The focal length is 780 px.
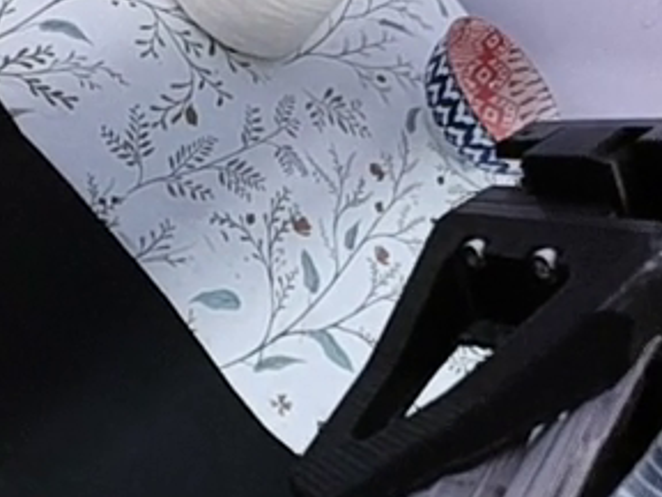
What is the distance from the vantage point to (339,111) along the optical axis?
467 mm

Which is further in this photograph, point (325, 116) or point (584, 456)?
point (325, 116)

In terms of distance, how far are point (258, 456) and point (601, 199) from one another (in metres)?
0.216

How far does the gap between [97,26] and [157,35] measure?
0.036 meters

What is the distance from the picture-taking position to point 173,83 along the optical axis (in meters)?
0.389

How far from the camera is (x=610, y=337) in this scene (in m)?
0.123

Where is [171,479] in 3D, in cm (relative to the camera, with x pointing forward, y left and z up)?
(29.5, 6.3, -9.0)

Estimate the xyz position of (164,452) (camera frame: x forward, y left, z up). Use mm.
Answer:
(299, 66, -80)

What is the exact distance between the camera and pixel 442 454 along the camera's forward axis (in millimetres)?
125

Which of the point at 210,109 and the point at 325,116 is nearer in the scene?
the point at 210,109

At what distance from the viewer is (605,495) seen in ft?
0.360

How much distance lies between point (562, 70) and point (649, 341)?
606 mm

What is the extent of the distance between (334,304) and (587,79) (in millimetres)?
403

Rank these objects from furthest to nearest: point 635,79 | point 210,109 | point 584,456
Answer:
point 635,79 → point 210,109 → point 584,456

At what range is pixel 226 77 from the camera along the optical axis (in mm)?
417

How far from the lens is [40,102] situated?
0.331 m

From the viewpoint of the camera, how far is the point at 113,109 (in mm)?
358

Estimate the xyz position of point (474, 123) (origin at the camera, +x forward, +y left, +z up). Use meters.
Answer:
(0.467, -0.086, 0.077)

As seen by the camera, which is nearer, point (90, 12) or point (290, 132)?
point (90, 12)

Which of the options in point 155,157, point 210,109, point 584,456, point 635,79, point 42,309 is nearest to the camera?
point 584,456

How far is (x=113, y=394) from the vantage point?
0.296 meters

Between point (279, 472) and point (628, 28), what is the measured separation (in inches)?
20.05

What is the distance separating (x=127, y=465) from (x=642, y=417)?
217 millimetres
